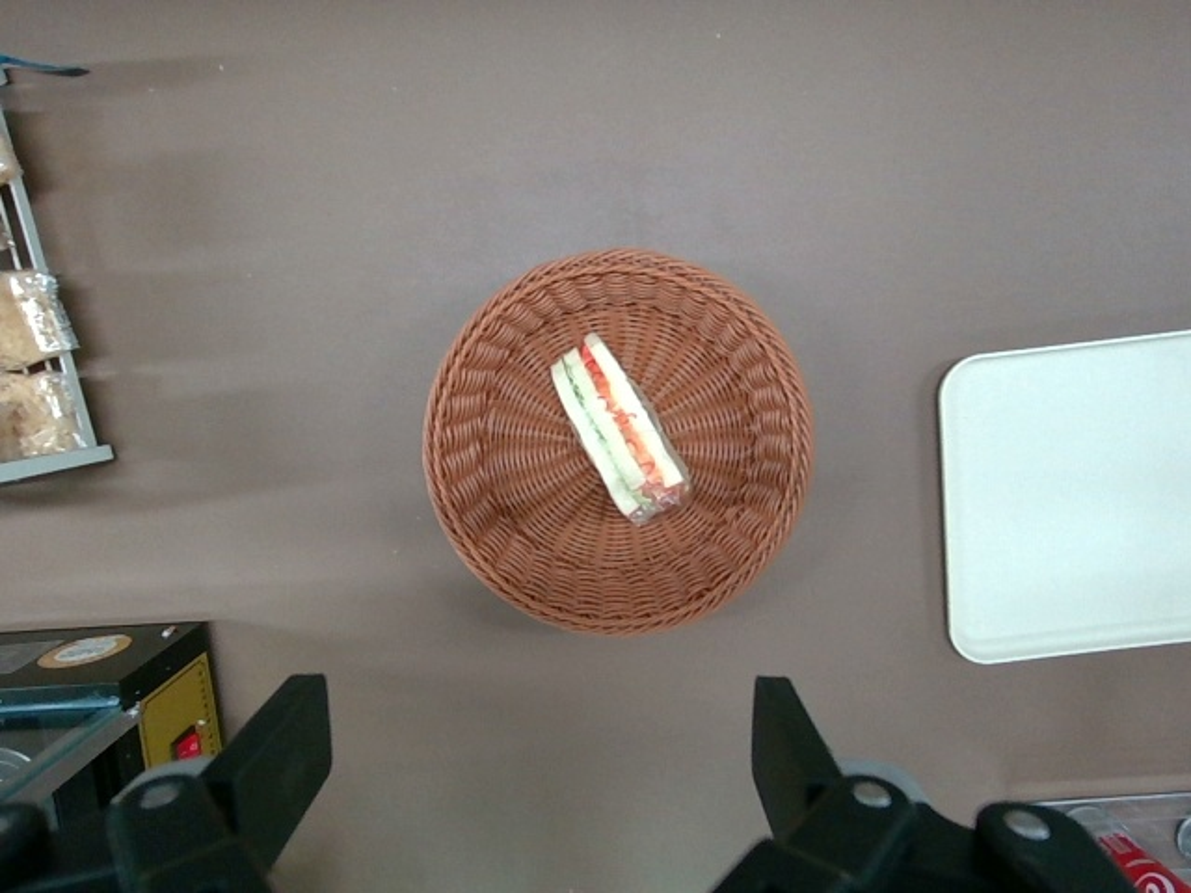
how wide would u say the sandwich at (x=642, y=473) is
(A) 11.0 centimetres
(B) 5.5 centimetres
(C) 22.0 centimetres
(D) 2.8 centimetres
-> B
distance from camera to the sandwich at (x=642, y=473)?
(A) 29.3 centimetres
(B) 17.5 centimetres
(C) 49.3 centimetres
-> C
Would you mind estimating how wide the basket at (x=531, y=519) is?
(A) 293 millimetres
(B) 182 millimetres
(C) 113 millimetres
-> A
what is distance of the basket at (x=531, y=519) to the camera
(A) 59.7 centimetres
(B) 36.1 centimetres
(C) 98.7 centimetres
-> A
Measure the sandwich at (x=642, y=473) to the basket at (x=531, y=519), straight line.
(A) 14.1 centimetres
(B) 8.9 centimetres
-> A
